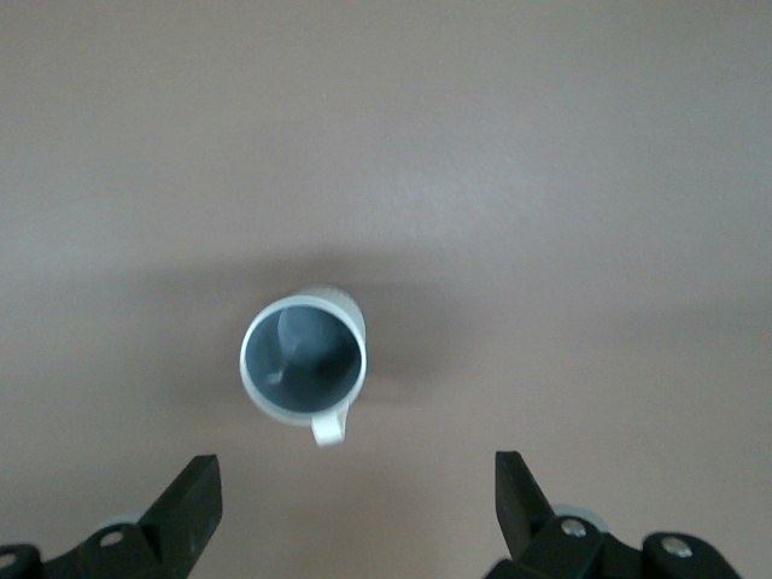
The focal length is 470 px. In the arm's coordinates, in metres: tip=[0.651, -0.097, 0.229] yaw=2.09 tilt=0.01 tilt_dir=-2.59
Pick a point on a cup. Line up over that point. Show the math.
Cup: pixel (304, 355)
Going straight down, the gripper lands at: (373, 332)
Offset right in the picture ≈ -0.059 m
Offset up in the picture ≈ -0.017 m
Picture right, in the arm's axes = (cos(yaw), sin(yaw)) = (cos(2.09), sin(2.09)) = (-0.496, 0.868)
Picture up, in the arm's axes = (-sin(yaw), cos(yaw)) = (-0.868, -0.496)
Move = offset right * picture right + offset up * picture up = -0.059 * (-0.496, 0.868) + (-0.017) * (-0.868, -0.496) = (0.044, -0.043) m
New position = tip + move = (0.651, -0.097) + (0.044, -0.043) = (0.695, -0.140) m
Distance to move = sqrt(0.044^2 + (-0.043)^2) = 0.062 m
Lined up before moving (within 0.02 m)? 0.062 >= 0.02, so no
